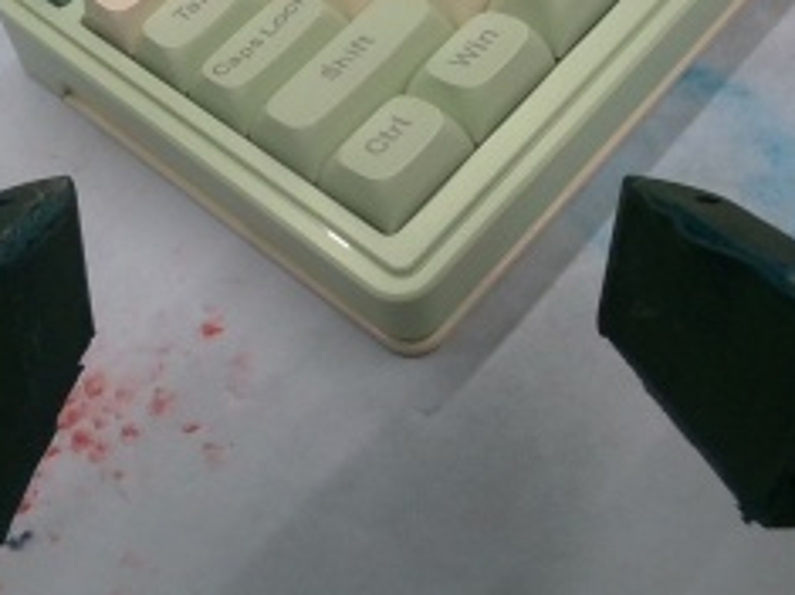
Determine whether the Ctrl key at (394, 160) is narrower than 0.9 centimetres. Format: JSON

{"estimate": false}

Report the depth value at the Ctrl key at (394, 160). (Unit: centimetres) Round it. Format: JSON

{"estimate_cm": 12}

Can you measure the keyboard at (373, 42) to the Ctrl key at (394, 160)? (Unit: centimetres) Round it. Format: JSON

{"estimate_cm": 3}

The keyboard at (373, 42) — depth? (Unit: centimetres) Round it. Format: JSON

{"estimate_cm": 14}

